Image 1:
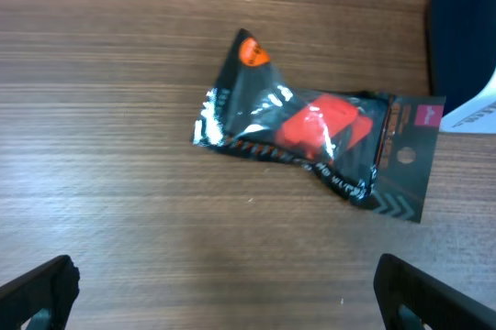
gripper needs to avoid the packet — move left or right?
left
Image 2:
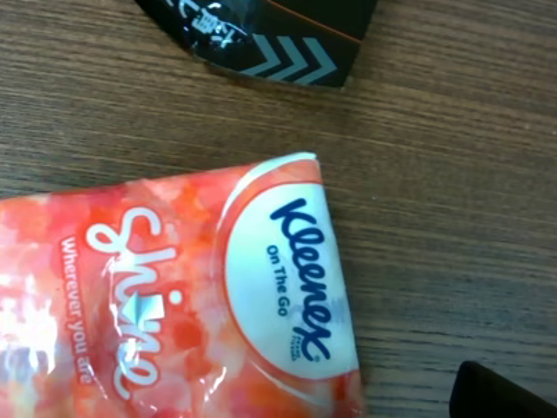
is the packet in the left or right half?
left
